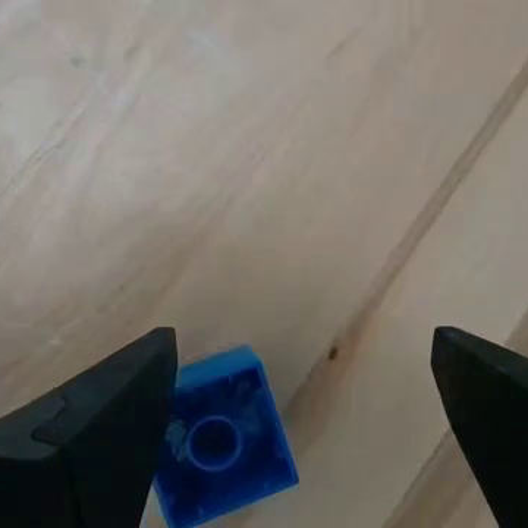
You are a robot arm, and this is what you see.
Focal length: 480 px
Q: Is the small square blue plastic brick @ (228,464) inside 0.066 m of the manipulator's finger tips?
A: yes
